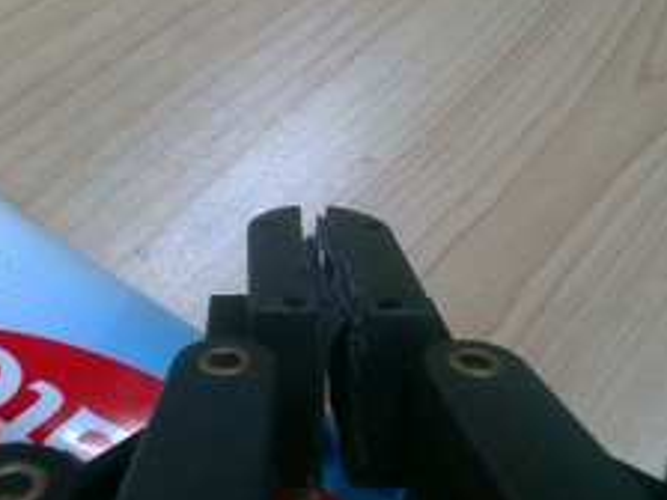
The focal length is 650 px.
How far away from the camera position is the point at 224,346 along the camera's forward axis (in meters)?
0.077

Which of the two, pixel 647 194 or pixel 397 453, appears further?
pixel 647 194

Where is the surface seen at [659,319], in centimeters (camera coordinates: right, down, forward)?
(7.2, 1.6, 15.0)

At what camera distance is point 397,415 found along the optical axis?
3.23 inches

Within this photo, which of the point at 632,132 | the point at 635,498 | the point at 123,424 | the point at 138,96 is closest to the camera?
the point at 635,498

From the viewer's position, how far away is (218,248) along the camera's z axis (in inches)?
5.30

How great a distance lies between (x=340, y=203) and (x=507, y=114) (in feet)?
0.167

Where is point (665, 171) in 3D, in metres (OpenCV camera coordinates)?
(0.081, -0.019, 0.168)

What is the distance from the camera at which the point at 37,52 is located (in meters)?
0.145

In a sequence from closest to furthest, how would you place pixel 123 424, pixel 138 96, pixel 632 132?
pixel 123 424, pixel 138 96, pixel 632 132

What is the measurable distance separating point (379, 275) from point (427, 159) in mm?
71

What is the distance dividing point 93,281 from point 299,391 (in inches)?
1.51

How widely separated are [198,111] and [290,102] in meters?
0.022

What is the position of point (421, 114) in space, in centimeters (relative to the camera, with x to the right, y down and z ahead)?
(2.1, -3.3, 15.9)

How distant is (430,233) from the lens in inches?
5.77

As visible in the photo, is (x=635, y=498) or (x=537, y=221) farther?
(x=537, y=221)

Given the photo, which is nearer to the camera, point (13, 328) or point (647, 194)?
point (13, 328)

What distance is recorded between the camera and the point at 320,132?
5.96 inches

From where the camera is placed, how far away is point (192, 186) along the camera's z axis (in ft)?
0.456

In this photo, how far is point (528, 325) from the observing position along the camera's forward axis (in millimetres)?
142

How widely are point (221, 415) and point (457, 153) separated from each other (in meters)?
0.108

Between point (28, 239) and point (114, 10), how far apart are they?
7.7 centimetres

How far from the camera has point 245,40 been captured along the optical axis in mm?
158
